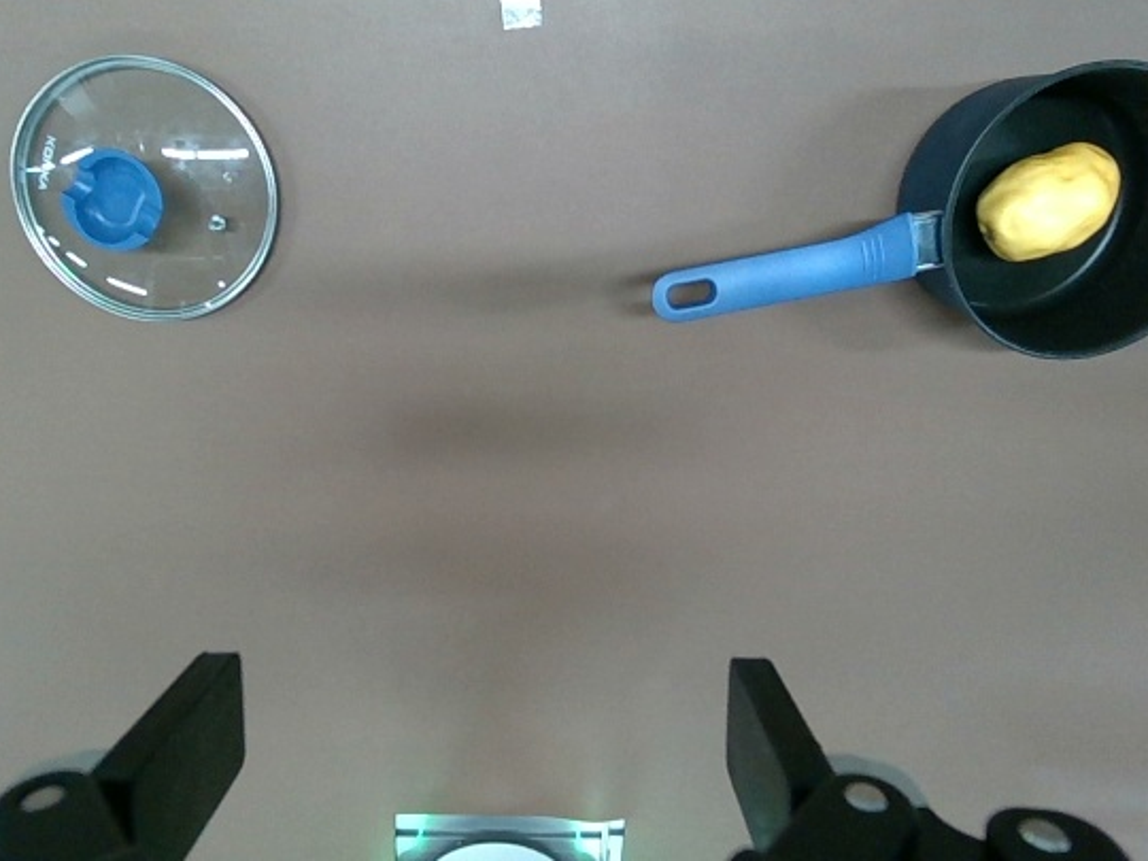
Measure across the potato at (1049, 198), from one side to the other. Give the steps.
Real size ≈ 6.3 cm
Opposite edges: (1035, 156), (1067, 251)
Size in pixels = √((1067 - 1035)² + (251 - 156)²) = 100 px
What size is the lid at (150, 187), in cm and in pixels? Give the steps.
Real size ≈ 17.0 cm
Opposite edges: (13, 187), (275, 187)
Size in pixels = 275 - 13 = 262 px
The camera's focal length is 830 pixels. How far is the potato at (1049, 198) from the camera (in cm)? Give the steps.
Distance = focal length · real size / size in pixels = 830 · 6.3 / 100 = 52.3 cm
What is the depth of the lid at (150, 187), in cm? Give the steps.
Distance = focal length · real size / size in pixels = 830 · 17.0 / 262 = 53.9 cm
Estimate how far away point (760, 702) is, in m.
0.130
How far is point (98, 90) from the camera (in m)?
0.522
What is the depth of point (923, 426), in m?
0.591
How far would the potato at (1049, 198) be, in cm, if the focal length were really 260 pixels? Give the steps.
Distance = focal length · real size / size in pixels = 260 · 6.3 / 100 = 16.4 cm
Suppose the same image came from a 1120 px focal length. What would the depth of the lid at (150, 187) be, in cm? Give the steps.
Distance = focal length · real size / size in pixels = 1120 · 17.0 / 262 = 72.7 cm
